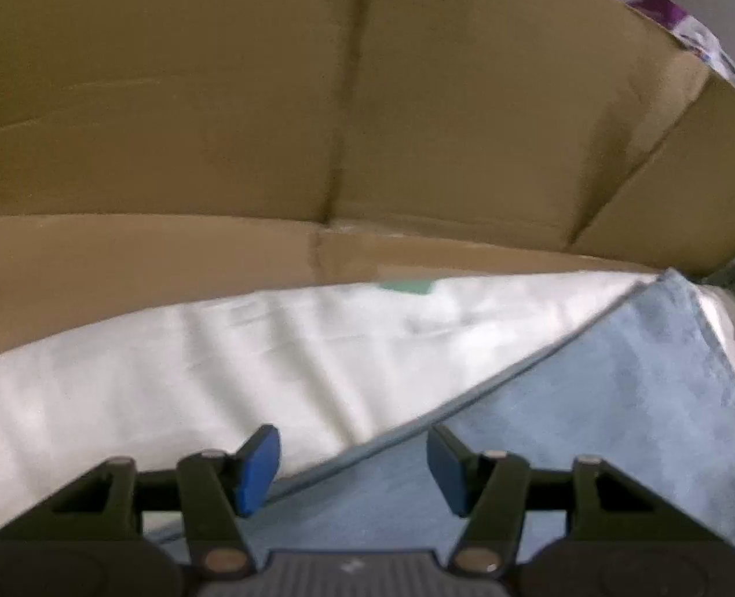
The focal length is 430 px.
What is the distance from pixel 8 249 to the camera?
209 mm

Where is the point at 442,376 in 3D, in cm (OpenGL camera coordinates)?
(4.0, -4.1, -22.4)

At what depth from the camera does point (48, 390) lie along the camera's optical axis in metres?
0.158

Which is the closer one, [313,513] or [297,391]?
[313,513]

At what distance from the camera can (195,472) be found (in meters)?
0.085

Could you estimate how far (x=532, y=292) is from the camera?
0.948 ft

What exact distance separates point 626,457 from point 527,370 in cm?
8.3

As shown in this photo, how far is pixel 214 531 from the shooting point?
0.064 m

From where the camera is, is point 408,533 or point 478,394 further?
point 478,394

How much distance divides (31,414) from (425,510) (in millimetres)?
187

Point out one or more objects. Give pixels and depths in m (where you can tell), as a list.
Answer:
- cardboard box (299, 99)
- white bedding (183, 365): 0.187 m

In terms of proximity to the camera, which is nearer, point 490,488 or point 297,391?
point 490,488

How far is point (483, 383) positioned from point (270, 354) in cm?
11.5

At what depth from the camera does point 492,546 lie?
6.0 centimetres

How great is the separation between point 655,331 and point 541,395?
139 mm

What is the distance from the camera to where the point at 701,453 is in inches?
8.46

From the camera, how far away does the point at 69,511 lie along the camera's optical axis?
0.066 metres

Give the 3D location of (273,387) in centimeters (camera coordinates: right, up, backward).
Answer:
(-4.4, -4.1, -19.3)
